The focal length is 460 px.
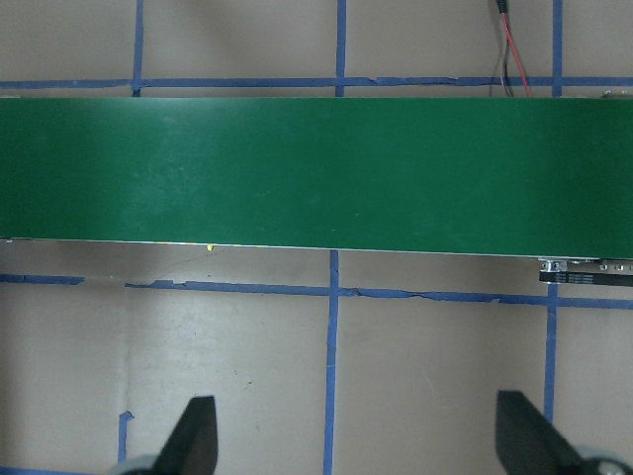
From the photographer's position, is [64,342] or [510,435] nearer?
[510,435]

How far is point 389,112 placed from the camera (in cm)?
44.8

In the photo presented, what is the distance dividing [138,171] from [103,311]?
0.191 metres

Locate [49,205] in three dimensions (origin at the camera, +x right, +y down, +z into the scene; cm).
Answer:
(-28.7, -3.3, 48.4)

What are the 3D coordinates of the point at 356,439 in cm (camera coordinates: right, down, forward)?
(4.1, 23.2, 52.2)

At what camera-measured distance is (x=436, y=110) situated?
0.443 metres

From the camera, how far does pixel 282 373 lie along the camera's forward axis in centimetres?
53.1

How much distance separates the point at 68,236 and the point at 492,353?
0.475 m

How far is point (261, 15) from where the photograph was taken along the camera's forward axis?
0.532 metres

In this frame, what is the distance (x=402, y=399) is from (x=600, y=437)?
218mm

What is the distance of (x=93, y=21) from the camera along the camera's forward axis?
55.3cm

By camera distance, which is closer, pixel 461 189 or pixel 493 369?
pixel 461 189

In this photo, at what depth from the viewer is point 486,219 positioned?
0.439 metres

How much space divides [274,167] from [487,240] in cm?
22.0

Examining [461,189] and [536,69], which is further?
[536,69]

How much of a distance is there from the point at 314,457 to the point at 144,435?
0.671ft

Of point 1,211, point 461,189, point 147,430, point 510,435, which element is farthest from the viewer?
point 147,430

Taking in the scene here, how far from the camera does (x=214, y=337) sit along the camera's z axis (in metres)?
0.539

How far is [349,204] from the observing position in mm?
454

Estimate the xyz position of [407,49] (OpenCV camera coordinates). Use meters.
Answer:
(0.098, -0.210, 0.515)

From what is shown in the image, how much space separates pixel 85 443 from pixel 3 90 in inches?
17.60

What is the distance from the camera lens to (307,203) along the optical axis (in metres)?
0.458

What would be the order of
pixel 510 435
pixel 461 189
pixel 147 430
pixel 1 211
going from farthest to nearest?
pixel 147 430 → pixel 1 211 → pixel 461 189 → pixel 510 435
